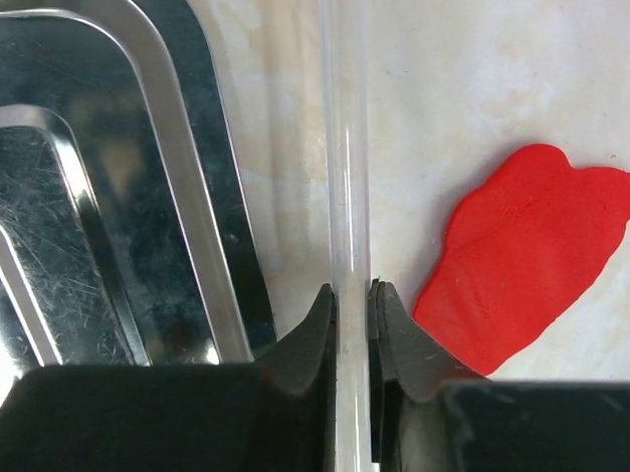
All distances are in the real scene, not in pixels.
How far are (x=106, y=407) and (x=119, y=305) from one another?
114 mm

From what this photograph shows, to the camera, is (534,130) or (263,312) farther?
(534,130)

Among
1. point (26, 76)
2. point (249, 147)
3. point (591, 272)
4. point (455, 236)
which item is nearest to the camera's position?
point (26, 76)

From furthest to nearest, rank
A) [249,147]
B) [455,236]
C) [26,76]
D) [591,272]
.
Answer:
[591,272]
[455,236]
[249,147]
[26,76]

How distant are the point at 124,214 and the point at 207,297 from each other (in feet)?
0.118

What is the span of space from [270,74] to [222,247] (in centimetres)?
5.7

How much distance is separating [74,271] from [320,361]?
8.7cm

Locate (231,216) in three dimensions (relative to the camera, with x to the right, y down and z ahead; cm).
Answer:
(-2.6, -0.6, 13.9)

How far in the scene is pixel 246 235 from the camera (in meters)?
0.142

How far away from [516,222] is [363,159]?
7.7 cm

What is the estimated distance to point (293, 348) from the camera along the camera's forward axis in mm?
92

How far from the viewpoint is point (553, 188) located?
0.596 ft

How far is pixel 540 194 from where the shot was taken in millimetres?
180

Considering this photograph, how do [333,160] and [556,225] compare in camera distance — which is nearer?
[333,160]

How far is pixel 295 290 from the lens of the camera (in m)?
0.159

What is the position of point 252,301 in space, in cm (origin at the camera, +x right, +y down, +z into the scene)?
(-2.1, 2.2, 15.0)

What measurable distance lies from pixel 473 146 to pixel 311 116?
69mm

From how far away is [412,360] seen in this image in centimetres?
8.5

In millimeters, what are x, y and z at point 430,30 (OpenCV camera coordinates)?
(42, -74, 153)

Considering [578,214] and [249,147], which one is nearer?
[249,147]

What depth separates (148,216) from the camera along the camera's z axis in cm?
13.6

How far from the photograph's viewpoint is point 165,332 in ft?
0.479

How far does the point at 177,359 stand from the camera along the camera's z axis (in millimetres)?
149
